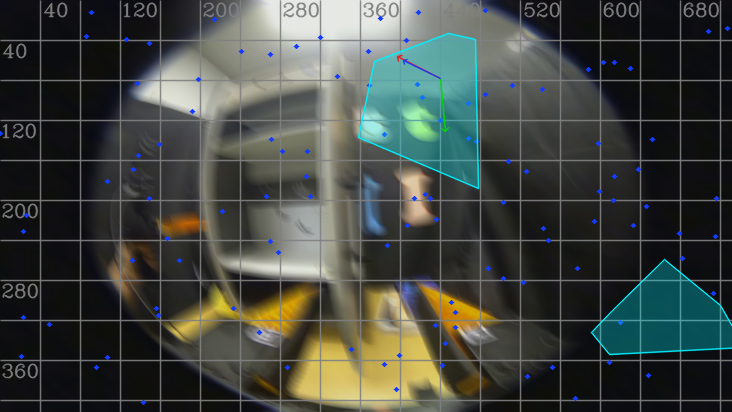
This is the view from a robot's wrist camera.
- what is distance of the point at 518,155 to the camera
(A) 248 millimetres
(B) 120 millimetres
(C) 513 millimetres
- (C) 513 millimetres
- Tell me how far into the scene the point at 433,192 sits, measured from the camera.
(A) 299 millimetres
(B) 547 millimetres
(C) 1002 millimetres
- (C) 1002 millimetres
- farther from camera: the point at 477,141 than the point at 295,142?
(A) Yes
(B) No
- (A) Yes
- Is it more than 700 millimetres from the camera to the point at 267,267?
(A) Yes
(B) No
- (B) No
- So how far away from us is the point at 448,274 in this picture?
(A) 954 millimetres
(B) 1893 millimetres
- (A) 954 millimetres
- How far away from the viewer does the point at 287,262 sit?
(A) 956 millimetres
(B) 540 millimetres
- (B) 540 millimetres
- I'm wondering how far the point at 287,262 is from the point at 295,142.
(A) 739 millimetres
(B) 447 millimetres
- (B) 447 millimetres
